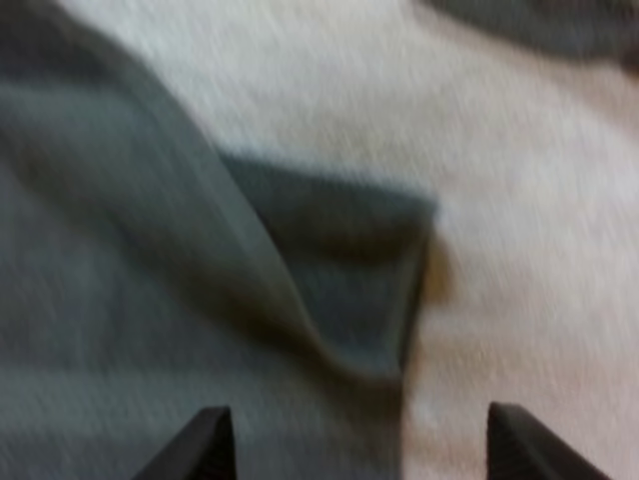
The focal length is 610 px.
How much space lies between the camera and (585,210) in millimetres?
307

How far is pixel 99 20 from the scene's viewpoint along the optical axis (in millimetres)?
284

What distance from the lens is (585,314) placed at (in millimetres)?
309

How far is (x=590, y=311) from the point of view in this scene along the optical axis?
12.18 inches

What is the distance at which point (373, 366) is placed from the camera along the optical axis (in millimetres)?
289

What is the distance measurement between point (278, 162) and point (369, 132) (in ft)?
0.153

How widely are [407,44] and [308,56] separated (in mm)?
48

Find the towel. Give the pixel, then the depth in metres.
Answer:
(329, 260), 0.288 metres

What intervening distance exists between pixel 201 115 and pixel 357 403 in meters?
0.154

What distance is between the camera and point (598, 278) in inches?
12.18

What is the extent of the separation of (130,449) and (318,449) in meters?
0.084

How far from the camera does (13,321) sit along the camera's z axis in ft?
0.873

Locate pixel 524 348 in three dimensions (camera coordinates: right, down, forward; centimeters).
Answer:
(9.9, 4.9, 30.5)

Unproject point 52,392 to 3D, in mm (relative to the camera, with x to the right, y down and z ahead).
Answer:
(-119, 62, 267)

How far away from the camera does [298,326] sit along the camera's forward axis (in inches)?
11.14
